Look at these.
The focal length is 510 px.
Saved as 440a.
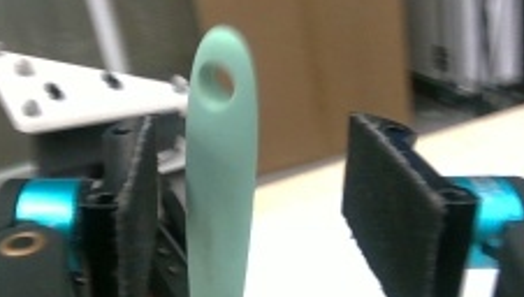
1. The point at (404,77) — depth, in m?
approximately 2.04 m
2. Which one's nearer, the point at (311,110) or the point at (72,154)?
the point at (72,154)
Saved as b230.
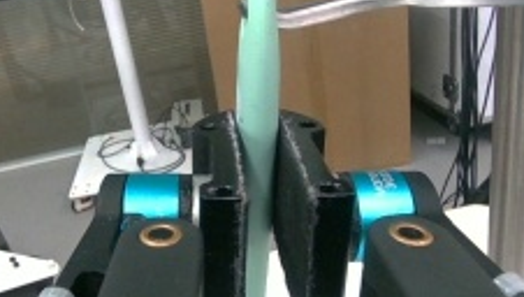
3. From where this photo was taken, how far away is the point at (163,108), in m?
approximately 2.55 m
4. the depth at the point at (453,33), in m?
approximately 2.06 m
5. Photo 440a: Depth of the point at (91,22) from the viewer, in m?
approximately 2.35 m
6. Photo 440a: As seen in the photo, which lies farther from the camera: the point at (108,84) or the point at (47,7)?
the point at (47,7)
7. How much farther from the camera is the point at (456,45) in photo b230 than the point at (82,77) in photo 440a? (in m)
1.88 m
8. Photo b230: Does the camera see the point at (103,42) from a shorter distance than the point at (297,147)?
no
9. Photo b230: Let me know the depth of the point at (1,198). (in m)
approximately 2.25 m
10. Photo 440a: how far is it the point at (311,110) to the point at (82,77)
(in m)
approximately 1.80 m
